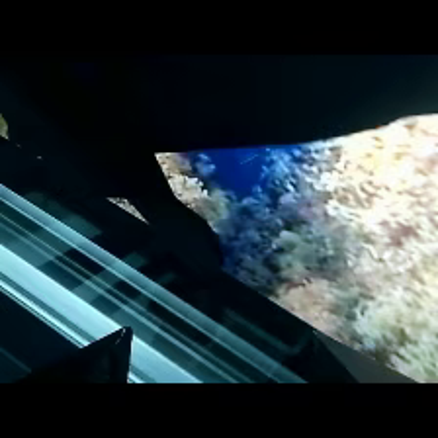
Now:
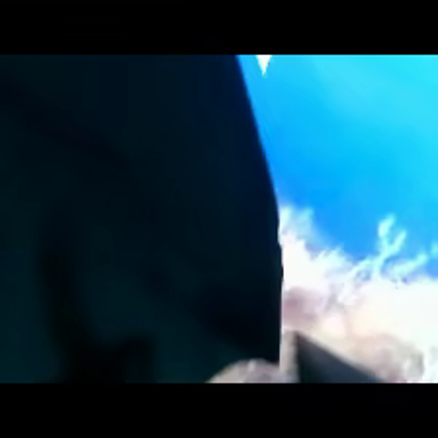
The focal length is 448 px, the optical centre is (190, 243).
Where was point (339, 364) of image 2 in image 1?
on the gripper
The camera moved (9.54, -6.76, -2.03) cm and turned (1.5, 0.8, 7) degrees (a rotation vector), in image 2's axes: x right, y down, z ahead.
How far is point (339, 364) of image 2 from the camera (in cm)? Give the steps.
In image 1: it moves with the camera, so can't triangulate
Depth by eye ≈ 12.8 cm
